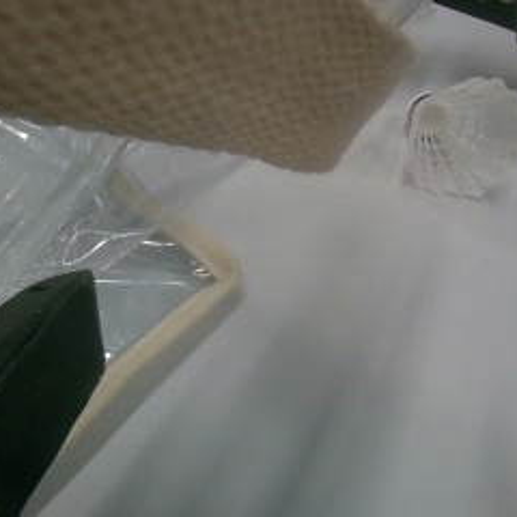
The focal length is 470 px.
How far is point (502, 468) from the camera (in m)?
0.151
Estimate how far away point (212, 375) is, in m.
0.152
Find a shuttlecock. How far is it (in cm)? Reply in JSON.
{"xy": [464, 134], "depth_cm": 27.3}
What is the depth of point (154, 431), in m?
0.136
